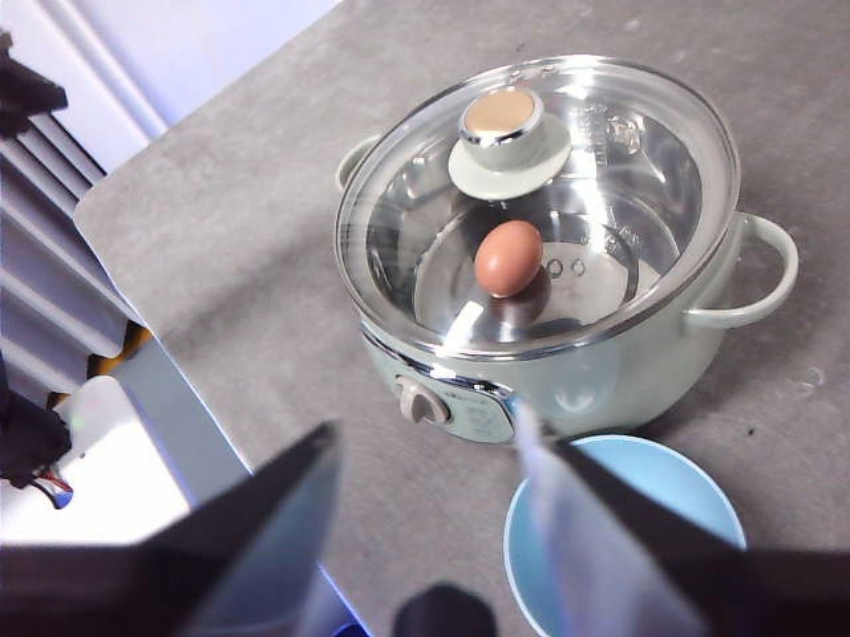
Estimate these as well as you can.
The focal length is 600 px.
the lid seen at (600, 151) offset from the gripper tips along pointing direction - 31 cm.
the brown egg seen at (509, 255) lateral displacement relative to the gripper - 5 cm to the right.
the lid lateral side relative to the gripper - Right.
the brown egg seen at (509, 255) distance along gripper axis - 27 cm.
